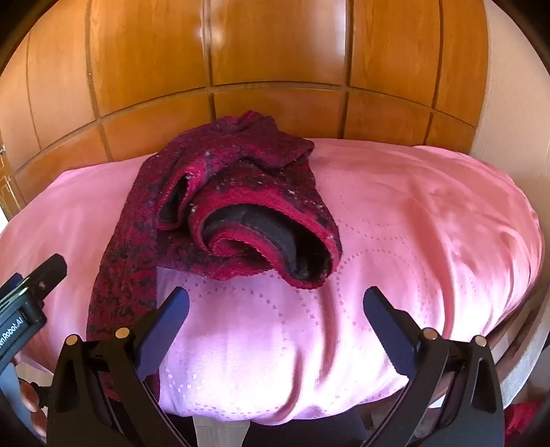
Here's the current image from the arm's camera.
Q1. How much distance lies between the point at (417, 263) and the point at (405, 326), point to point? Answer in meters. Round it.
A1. 0.19 m

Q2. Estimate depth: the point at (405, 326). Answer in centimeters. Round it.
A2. 7 cm

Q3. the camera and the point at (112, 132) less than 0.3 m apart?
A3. No

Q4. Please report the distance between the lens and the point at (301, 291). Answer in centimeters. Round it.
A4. 20 cm

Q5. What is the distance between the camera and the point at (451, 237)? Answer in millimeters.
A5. 236 mm

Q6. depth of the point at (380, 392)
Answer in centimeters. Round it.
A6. 14 cm

